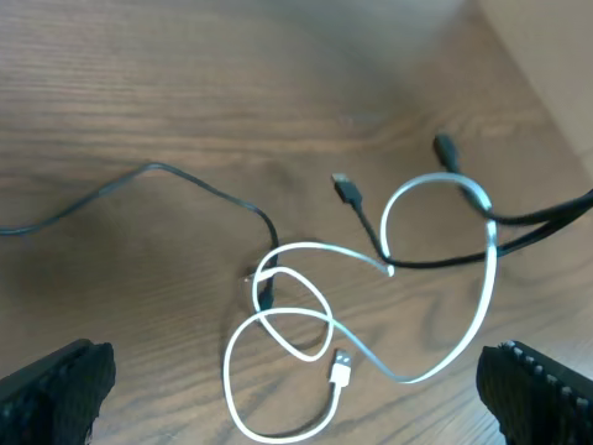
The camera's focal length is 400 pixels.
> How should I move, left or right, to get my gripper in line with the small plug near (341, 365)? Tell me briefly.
I'd say right.
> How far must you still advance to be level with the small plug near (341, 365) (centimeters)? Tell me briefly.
Close to 17.1 centimetres.
